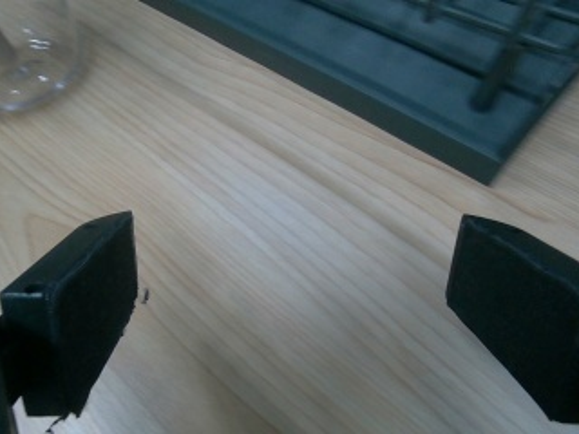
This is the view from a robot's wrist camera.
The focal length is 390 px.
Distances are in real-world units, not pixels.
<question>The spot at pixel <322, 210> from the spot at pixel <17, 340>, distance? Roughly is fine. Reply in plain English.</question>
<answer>I get 4 inches.</answer>
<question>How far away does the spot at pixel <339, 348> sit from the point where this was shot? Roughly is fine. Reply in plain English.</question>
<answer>Depth: 5 inches.</answer>
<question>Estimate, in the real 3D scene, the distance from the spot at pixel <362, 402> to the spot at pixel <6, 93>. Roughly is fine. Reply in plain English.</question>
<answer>Straight line: 8 inches.</answer>
